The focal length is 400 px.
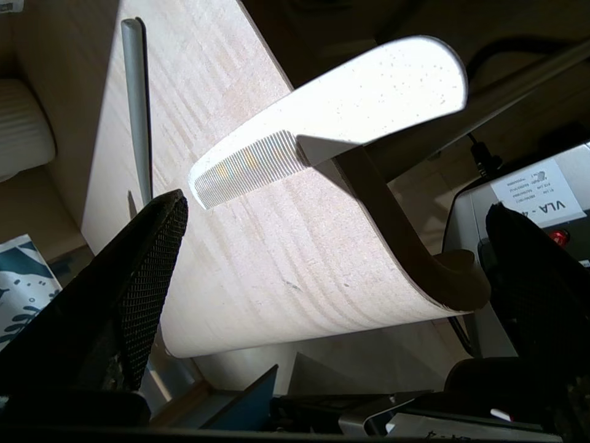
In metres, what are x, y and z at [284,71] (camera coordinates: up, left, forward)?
(0.061, 0.005, 0.163)

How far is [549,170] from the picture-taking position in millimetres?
561

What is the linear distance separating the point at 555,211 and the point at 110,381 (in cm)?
65.7

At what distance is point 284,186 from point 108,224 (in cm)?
31.4

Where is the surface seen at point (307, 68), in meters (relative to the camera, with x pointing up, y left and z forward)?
(0.065, -0.005, 0.170)

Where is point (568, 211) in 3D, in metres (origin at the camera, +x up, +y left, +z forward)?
(0.014, -0.398, 0.565)

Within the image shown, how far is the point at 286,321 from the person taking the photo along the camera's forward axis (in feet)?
0.809

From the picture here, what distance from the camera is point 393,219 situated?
16.5cm

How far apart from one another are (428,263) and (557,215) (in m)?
0.531

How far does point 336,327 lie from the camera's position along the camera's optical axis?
0.713ft

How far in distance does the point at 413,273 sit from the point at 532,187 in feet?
1.749

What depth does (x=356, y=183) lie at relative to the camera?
161 mm

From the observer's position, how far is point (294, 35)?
0.562 feet

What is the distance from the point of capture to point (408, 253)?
0.534 feet

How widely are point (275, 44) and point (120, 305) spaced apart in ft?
0.418

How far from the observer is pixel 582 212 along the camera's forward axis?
552mm

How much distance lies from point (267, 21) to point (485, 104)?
0.467 ft

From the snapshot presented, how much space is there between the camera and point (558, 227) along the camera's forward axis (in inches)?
22.93
